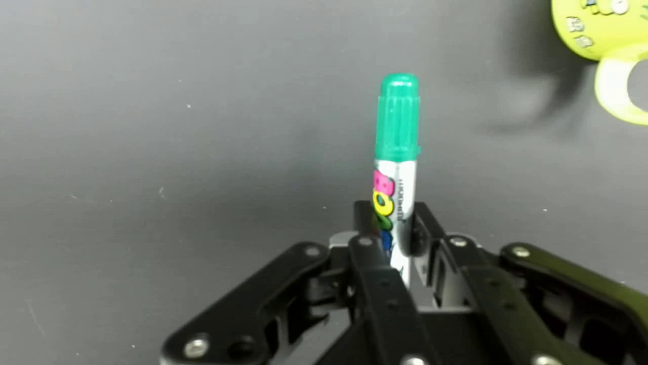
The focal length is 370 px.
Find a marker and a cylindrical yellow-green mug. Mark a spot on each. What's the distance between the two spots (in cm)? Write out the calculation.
Marker: at (399, 100), depth: about 14.8 cm
Cylindrical yellow-green mug: at (601, 26), depth: about 20.4 cm
Gap across the image: about 13.3 cm
Depth gap = 20.4 - 14.8 = 5.6 cm
Total distance = sqrt(gap across the image^2 + depth gap^2) = sqrt(13.3^2 + 5.6^2) = 14.4 cm
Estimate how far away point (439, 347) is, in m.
0.09
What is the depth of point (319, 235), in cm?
27.0
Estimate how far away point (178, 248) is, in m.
0.27
